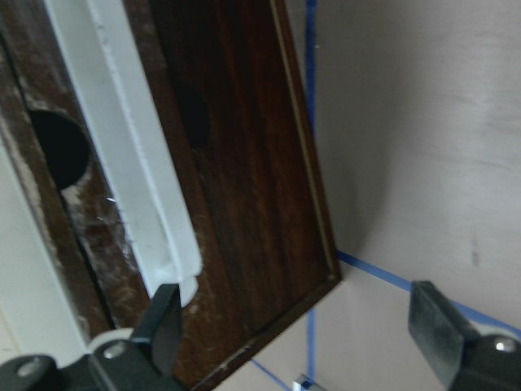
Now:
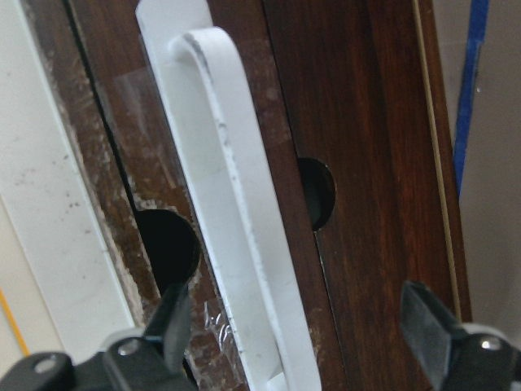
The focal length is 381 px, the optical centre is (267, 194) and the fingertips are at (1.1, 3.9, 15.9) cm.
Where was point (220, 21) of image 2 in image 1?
out of view
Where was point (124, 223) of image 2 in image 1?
[18, 117]
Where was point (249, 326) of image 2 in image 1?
[138, 219]
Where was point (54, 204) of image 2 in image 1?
out of view
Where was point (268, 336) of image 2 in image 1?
[156, 230]
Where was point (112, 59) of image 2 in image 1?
out of view
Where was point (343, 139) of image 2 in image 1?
[214, 76]
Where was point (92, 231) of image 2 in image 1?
out of view
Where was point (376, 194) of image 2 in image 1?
[245, 125]
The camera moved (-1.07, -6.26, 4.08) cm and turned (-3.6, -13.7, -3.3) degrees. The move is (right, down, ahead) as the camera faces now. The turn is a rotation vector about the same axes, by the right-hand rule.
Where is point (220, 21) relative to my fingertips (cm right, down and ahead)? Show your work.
Same point in image 1: out of view, so can't triangulate
Depth ≈ 16.1 cm
Right of the camera = (x - centre x) * depth / focal length = (220 - 267) * 16.1 / 381 = -2.0 cm
Down from the camera = (y - centre y) * depth / focal length = (21 - 194) * 16.1 / 381 = -7.3 cm
Offset = (right, down, depth) - fingertips = (-2.0, -7.3, 16.1) - (1.1, 3.9, 15.9) = (-3.1, -11.2, 0.2) cm
Between the fingers? no
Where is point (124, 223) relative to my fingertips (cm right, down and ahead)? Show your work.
Same point in image 1: (18, 117)
Lens distortion: small
Corrected for the turn = (18, 117) rotated by (3.6, 13.7, 3.3) degrees = (135, 91)
Disparity in y = 91 - 223 = -132 px
Pixels from centre = 91 - 194 = -103 px
Depth = (focal length * move down - pixels from centre * move ahead) / disparity = (381 * (-6.26) - (-103) * 4.08) / (-132) = (-2385.06 - (-420.24)) / (-132) = -1964.82 / (-132) = 14.9 cm
Right of the camera = (x - centre x) * depth / focal length = (124 - 267) * 14.9 / 381 = -5.6 cm
Down from the camera = (y - centre y) * depth / focal length = (223 - 194) * 14.9 / 381 = 1.1 cm
Offset = (right, down, depth) - fingertips = (-5.6, 1.1, 14.9) - (1.1, 3.9, 15.9) = (-6.7, -2.8, -1.0) cm
Between the fingers? no
